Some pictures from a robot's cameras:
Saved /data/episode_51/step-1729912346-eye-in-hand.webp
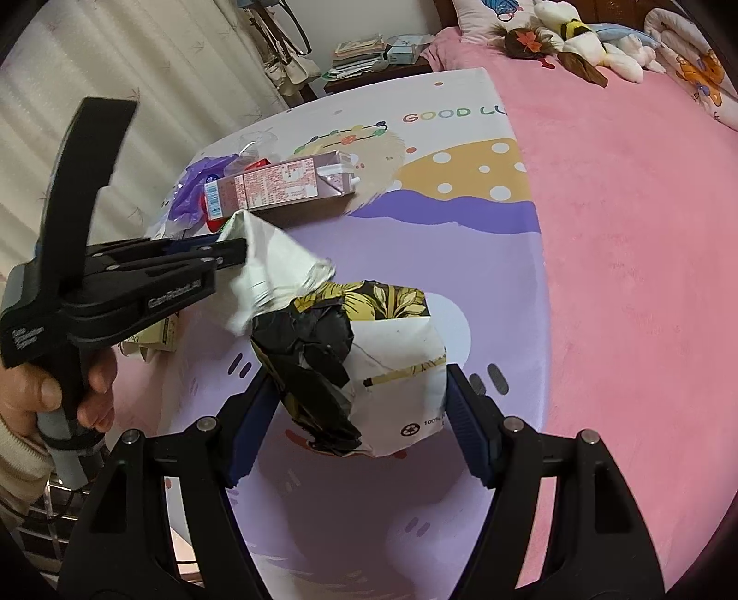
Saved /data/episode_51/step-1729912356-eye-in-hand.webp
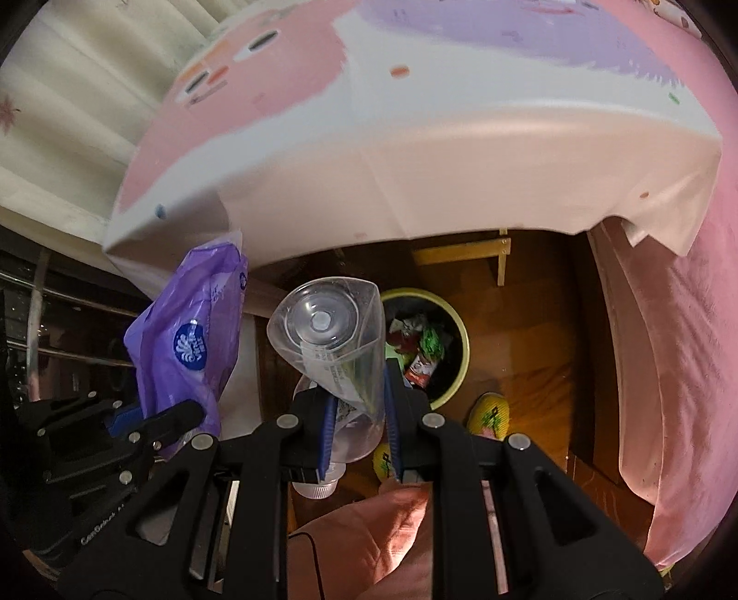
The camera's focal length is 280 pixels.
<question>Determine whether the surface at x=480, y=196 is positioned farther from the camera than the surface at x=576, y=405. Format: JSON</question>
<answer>{"value": false}</answer>
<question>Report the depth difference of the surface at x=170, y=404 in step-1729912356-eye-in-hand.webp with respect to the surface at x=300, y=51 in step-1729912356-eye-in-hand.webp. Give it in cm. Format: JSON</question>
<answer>{"value_cm": -3.0}</answer>
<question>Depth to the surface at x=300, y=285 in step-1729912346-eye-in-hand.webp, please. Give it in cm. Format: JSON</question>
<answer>{"value_cm": 18.0}</answer>
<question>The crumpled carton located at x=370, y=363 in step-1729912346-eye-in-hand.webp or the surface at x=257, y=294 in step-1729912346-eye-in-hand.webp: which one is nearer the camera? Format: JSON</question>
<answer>{"value": "crumpled carton located at x=370, y=363 in step-1729912346-eye-in-hand.webp"}</answer>
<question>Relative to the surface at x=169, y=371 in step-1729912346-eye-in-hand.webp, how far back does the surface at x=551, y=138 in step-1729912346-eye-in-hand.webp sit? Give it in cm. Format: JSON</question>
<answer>{"value_cm": 12.5}</answer>
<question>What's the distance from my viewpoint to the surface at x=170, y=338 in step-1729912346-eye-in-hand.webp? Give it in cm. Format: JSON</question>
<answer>{"value_cm": 24.7}</answer>
